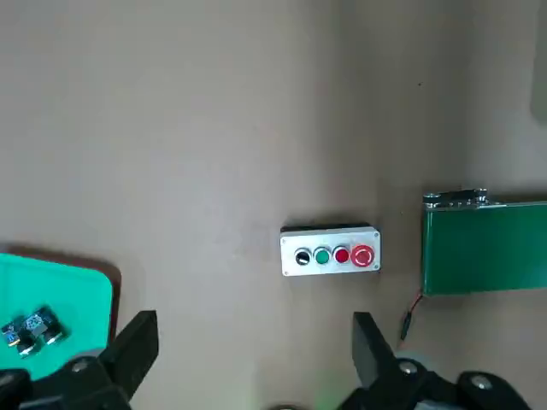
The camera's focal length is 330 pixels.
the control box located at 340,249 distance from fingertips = 17 in
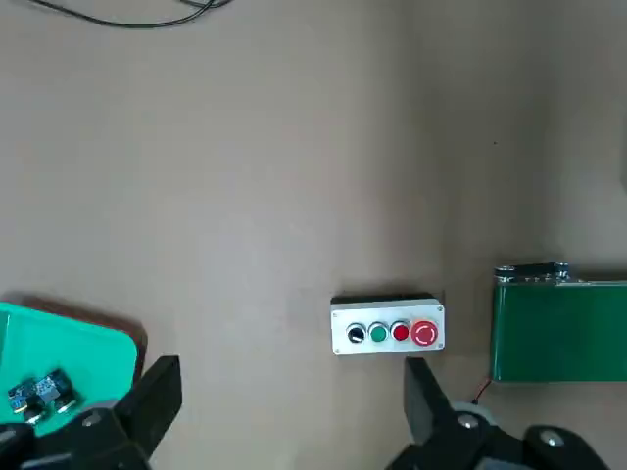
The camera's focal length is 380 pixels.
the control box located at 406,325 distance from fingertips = 17 in
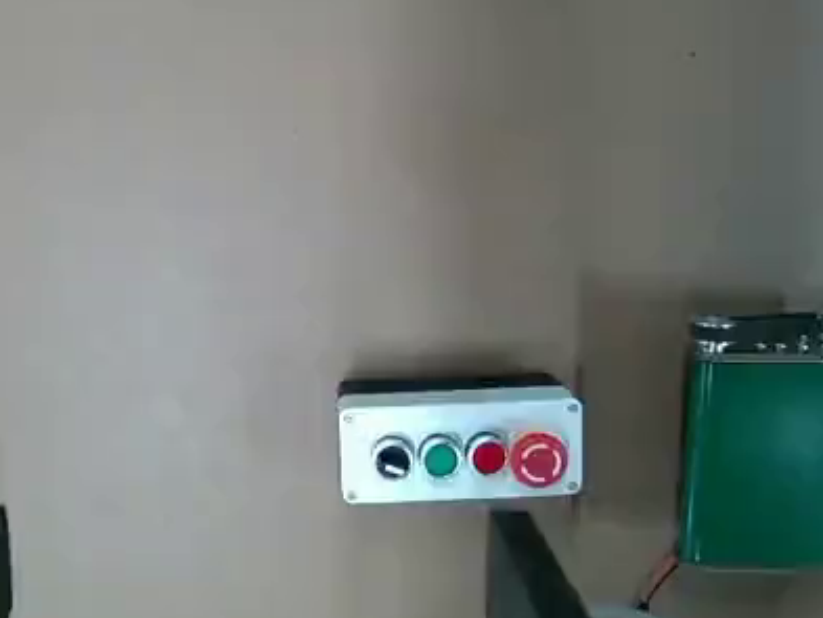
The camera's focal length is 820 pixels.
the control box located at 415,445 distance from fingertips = 17 in
